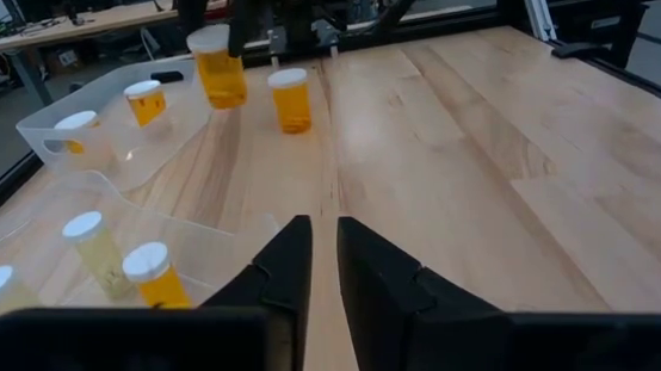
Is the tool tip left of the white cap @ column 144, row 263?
Nope
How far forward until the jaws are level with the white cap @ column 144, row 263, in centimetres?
Approx. 9.2 centimetres
